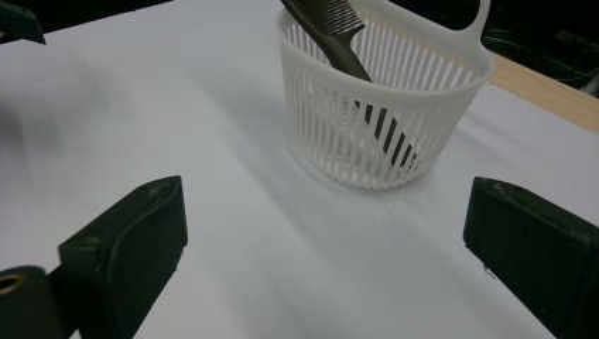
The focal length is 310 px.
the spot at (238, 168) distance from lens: 247 mm
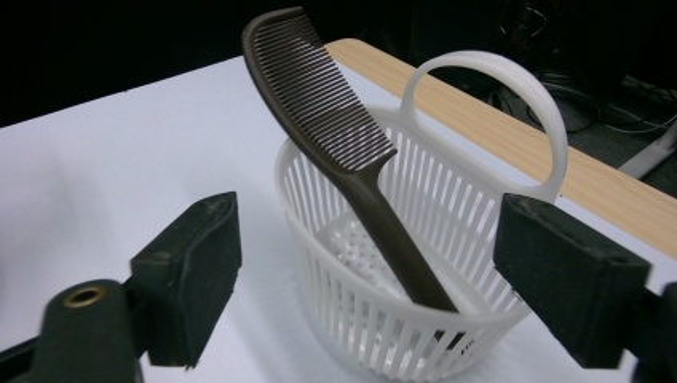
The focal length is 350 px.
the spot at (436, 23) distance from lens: 1224 mm
